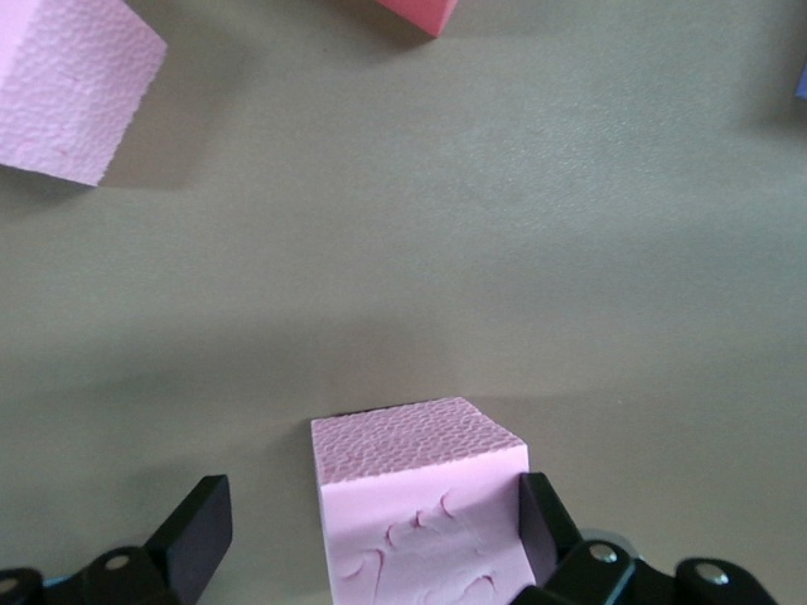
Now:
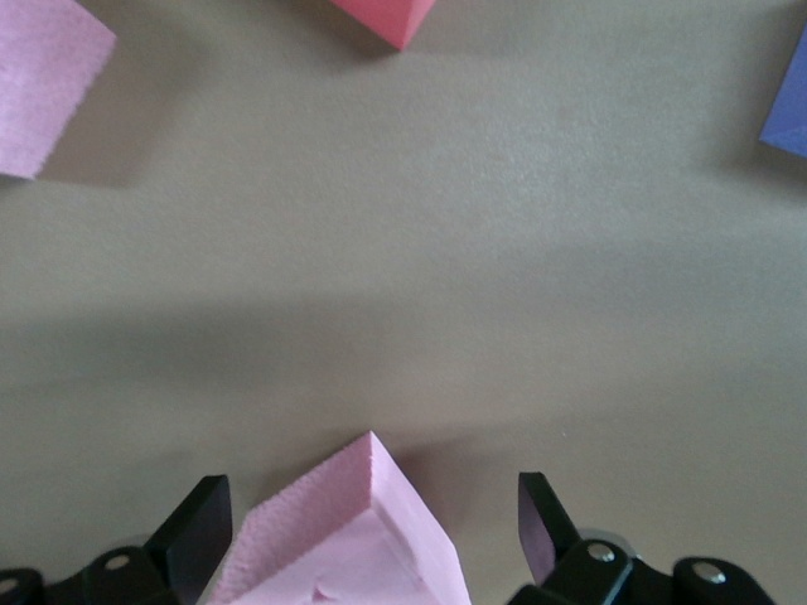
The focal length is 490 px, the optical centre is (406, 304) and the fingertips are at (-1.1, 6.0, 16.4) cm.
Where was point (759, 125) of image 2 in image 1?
[795, 80]
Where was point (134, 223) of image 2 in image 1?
[191, 222]
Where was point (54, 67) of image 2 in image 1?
[117, 77]
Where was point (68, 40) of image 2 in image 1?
[129, 51]
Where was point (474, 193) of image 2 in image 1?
[516, 170]
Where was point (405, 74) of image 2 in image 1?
[441, 60]
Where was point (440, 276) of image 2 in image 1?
[489, 253]
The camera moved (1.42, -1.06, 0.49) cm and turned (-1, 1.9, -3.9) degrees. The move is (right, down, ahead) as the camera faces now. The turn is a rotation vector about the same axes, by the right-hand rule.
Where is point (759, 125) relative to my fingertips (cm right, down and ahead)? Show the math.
Same point in image 1: (795, 80)
Lens distortion: small
Without the rotation = (795, 80) rotated by (1, -1.9, 3.9) degrees = (786, 102)
Disparity in x = 786 - 759 = 27 px
Pixels from centre = 786 - 406 = 380 px
Depth = (focal length * move right - pixels from centre * move ahead) / disparity = (490 * 1.42 - 380 * 0.49) / 27 = (695.8 - 186.2) / 27 = 509.6 / 27 = 18.9 cm
Right of the camera: about 13.8 cm
Down from the camera: about -7.0 cm
From the fingertips = (right, down, depth) - fingertips = (13.8, -7.0, 18.9) - (-1.1, 6.0, 16.4) = (14.9, -13.0, 2.5) cm
Is that point where the fingertips would close? no
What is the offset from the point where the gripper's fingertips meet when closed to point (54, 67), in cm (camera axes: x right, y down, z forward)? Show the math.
Same point in image 1: (117, 77)
Lens distortion: small
Without the rotation = (117, 77) rotated by (1, -1.9, 3.9) degrees = (109, 42)
Disparity in x = 109 - 54 = 55 px
Pixels from centre = 109 - 406 = -297 px
Depth = (focal length * move right - pixels from centre * move ahead) / disparity = (490 * 1.42 - (-297) * 0.49) / 55 = (695.8 - (-145.53)) / 55 = 841.33 / 55 = 15.3 cm
Right of the camera = (x - centre x) * depth / focal length = (54 - 406) * 15.3 / 490 = -11.0 cm
Down from the camera = (y - centre y) * depth / focal length = (67 - 304) * 15.3 / 490 = -7.4 cm
From the fingertips = (right, down, depth) - fingertips = (-11.0, -7.4, 15.3) - (-1.1, 6.0, 16.4) = (-9.9, -13.4, -1.1) cm
Is that point where the fingertips would close? no
